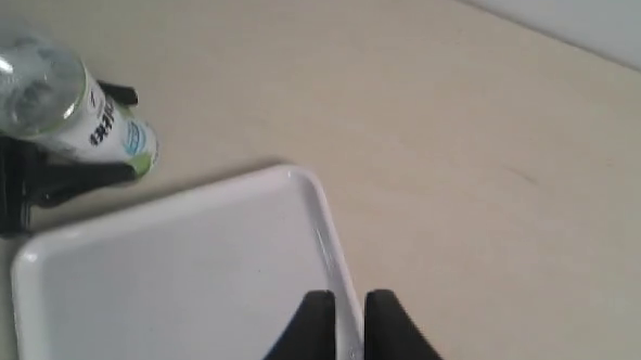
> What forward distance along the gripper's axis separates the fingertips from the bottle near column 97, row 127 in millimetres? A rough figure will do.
252 millimetres
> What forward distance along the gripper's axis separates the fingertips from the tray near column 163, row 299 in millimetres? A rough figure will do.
273 millimetres
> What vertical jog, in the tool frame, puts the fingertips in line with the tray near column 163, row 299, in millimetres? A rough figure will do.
Down by 166 millimetres
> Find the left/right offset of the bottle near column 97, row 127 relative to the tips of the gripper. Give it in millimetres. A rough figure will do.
Left by 165 millimetres
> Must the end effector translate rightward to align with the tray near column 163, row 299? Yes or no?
No
